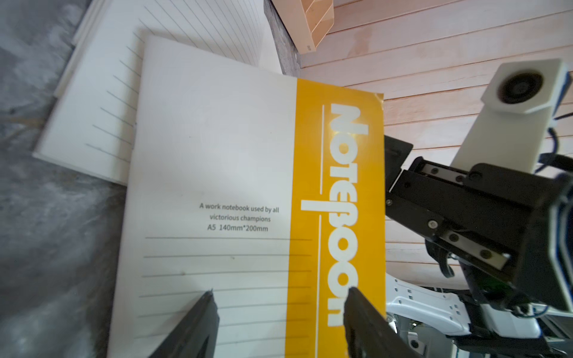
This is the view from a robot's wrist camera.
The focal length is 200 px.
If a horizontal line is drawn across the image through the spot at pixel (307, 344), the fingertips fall above it.
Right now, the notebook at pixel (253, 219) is 37mm from the gripper tips.
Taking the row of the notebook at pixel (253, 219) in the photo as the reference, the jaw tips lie below it.
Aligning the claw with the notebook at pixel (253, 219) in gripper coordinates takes 14mm left and 26mm up.
